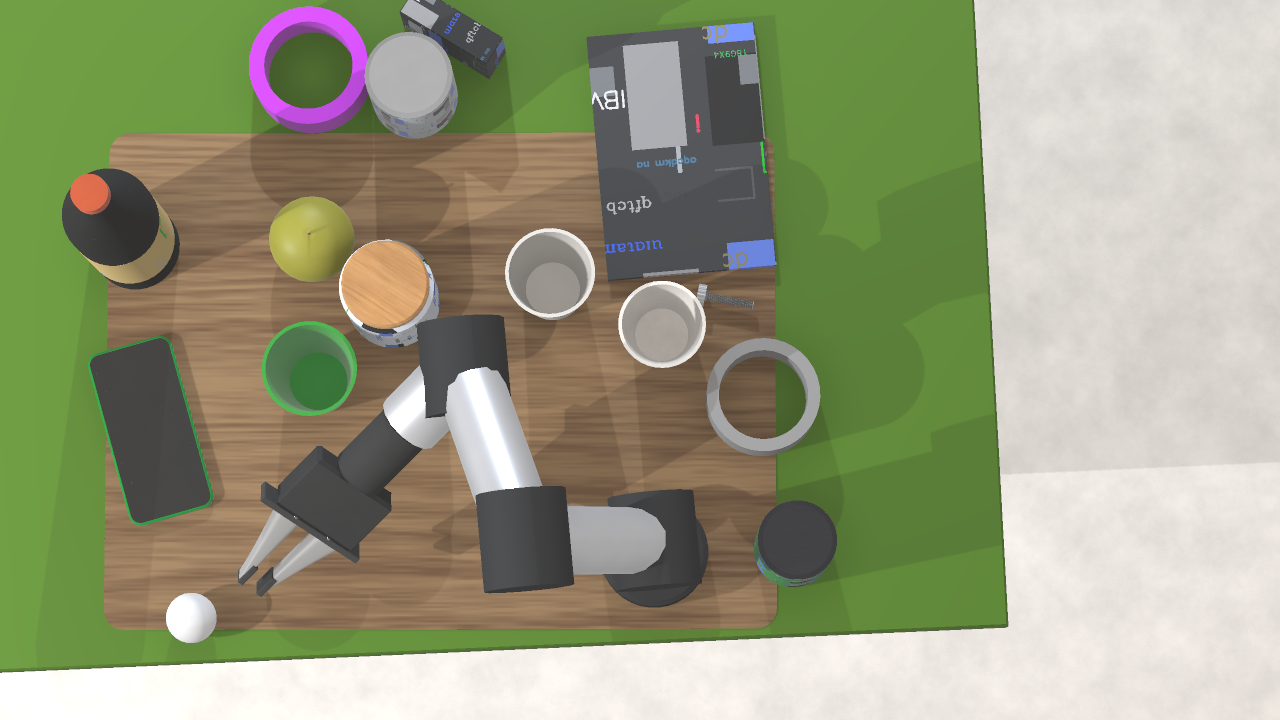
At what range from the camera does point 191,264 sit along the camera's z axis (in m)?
3.52

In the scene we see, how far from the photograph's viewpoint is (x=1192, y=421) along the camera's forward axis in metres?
4.31

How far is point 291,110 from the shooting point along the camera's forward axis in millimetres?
3486

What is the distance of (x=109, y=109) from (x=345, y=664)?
0.93 metres

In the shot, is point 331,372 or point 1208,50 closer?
point 331,372

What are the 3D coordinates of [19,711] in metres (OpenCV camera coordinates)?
(-0.652, 0.369, 4.277)

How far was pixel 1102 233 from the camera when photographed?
4334mm

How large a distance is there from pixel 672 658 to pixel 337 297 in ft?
2.95

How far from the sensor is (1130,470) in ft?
14.12

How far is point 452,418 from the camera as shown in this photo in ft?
10.62

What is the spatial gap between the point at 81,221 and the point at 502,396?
0.38 metres

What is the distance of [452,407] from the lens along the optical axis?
3237mm

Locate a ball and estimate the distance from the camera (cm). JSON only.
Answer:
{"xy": [191, 618], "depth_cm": 344.2}

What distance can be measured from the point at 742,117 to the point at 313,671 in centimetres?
102.5

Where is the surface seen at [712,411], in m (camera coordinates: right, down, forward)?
(0.062, 0.044, 3.457)

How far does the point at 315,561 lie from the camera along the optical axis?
336.6 cm

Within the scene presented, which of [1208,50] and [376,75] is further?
[1208,50]
